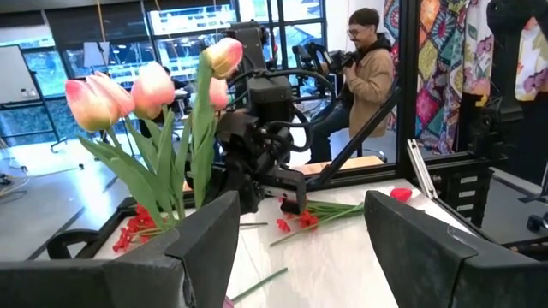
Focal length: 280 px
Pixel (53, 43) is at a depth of 3.86 m.
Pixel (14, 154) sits 4.08 m from the camera.
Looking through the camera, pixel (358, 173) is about 0.74 m away.
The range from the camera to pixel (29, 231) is 2.22 m.
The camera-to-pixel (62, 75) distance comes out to 3.98 m.
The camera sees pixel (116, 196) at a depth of 2.69 m.
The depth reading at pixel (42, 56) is 3.89 m.
